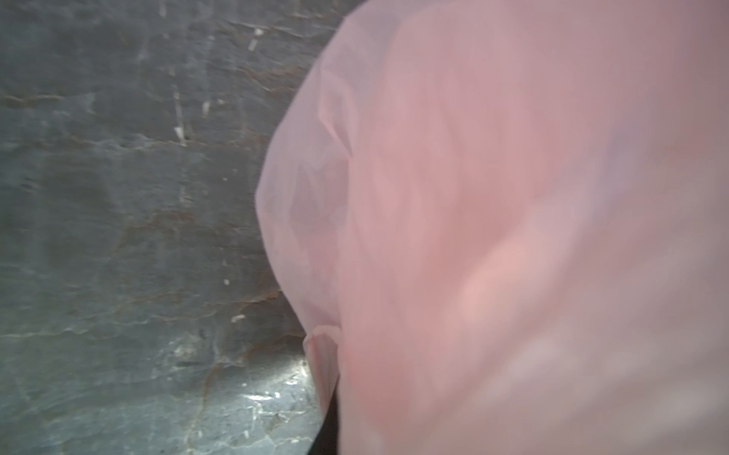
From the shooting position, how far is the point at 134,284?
0.092 meters

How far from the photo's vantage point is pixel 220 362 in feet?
0.335

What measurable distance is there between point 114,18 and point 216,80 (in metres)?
0.034

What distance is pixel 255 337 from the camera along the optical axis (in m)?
0.105

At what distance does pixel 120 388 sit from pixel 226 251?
0.058 m

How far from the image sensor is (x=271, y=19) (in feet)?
0.326

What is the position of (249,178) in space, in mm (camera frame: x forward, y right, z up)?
(101, -45, 14)

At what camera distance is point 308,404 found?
0.114 meters

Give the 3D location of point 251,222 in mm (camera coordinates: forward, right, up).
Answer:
(102, -45, -2)

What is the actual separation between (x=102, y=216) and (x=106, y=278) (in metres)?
0.020

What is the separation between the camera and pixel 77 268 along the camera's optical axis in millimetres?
87

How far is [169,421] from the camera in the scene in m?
0.098

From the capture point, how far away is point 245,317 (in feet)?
0.340

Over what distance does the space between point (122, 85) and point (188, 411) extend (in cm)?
11.5

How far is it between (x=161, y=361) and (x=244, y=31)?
12.1 centimetres

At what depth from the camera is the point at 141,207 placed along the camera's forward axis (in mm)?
91

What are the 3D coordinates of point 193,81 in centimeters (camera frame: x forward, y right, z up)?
(9.3, -6.2, 4.6)
